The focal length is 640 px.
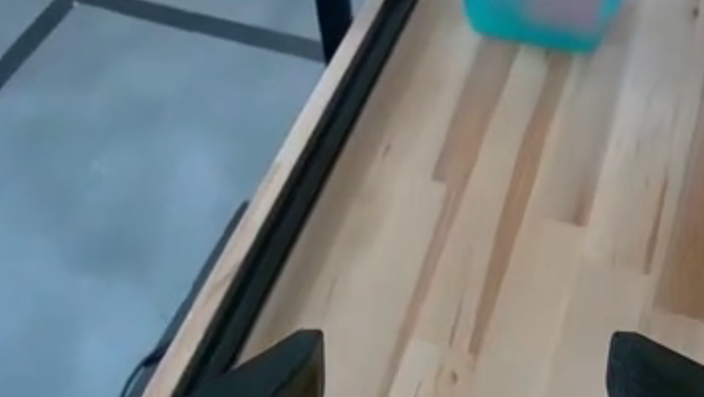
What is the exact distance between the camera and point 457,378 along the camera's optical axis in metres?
0.379

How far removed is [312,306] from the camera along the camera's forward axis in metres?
0.417

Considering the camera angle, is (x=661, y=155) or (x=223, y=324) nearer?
(x=223, y=324)

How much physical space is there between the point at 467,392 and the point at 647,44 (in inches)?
13.13

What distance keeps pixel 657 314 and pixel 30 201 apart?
5.309 feet

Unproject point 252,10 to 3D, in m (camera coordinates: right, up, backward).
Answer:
(-0.287, 0.552, -2.002)

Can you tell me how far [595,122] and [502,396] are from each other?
8.99 inches

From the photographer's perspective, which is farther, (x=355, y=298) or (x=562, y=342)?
(x=355, y=298)

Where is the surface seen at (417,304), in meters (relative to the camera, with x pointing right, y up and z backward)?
(0.043, -0.069, -0.410)

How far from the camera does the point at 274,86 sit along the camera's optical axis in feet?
5.937

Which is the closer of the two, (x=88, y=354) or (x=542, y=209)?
(x=542, y=209)

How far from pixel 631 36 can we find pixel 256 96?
136.3 centimetres

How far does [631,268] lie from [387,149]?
19.4cm

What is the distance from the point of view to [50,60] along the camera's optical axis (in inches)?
77.45

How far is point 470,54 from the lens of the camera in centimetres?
53.2

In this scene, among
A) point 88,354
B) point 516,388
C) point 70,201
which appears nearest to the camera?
point 516,388

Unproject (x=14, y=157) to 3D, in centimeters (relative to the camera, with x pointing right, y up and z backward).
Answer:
(-86.3, 9.9, -176.1)

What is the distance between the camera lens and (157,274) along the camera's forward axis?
1507 mm

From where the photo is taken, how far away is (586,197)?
44.1 cm

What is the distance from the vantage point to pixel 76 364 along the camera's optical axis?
140.3 cm

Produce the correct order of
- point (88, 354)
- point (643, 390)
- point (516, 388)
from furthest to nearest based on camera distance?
point (88, 354), point (516, 388), point (643, 390)

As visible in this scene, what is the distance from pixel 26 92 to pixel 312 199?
1701 millimetres

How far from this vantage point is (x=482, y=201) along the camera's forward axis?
0.450m
